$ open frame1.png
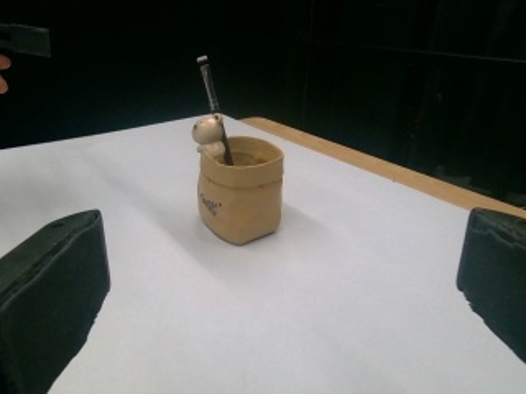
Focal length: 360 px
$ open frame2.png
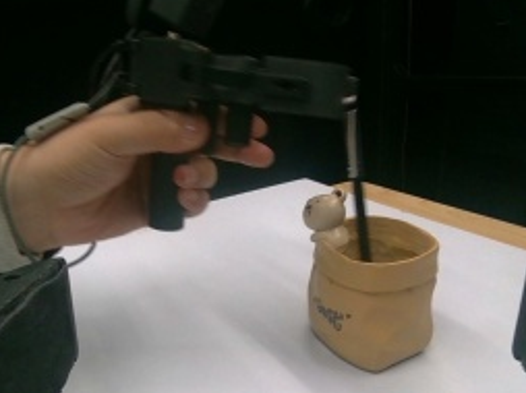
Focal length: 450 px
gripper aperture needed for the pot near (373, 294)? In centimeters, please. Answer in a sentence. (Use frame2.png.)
From the image, the width of the pot near (373, 294) is estimated at 7.7cm.
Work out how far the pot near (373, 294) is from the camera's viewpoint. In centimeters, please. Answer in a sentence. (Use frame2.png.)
Seen from the camera, the pot near (373, 294) lies at a depth of 25.9cm.
